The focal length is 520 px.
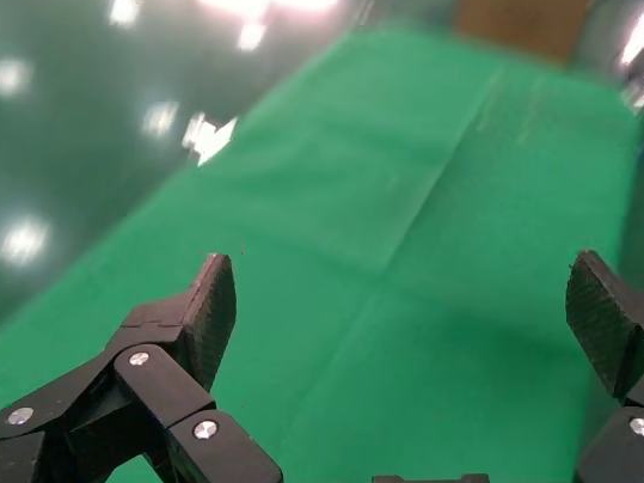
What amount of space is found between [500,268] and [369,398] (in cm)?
25.9

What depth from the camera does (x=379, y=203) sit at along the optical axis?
2.419 ft

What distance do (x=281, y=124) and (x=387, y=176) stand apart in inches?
7.84

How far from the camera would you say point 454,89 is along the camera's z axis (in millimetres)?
952

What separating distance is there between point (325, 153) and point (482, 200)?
24.8 centimetres

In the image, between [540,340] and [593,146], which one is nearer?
[540,340]

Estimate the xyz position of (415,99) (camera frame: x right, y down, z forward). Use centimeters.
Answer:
(16.8, -25.3, 91.8)

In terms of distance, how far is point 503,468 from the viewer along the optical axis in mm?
492

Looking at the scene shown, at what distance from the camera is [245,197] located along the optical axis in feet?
2.412

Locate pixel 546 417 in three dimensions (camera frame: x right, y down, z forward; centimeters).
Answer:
(23.7, 18.6, 52.9)

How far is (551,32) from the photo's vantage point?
186.8cm

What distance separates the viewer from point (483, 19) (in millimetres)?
1931

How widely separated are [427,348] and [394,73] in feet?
1.936

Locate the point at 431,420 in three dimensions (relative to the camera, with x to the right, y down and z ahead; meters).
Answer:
(0.113, 0.183, 0.523)

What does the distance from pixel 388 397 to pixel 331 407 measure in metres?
0.061

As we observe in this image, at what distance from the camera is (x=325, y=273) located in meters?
0.644

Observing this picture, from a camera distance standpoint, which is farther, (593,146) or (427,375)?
(593,146)

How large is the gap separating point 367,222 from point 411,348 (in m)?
0.202

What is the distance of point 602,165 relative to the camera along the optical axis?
0.832 meters

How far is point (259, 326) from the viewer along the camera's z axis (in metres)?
0.587

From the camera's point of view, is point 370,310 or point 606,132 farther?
point 606,132
